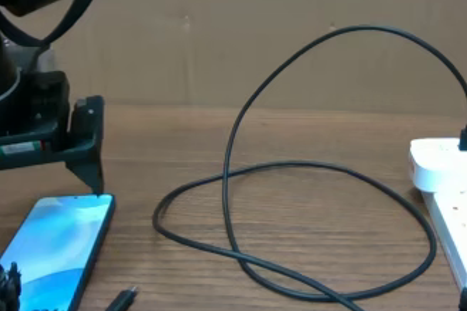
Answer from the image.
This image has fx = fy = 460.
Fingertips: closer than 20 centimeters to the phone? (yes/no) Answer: No
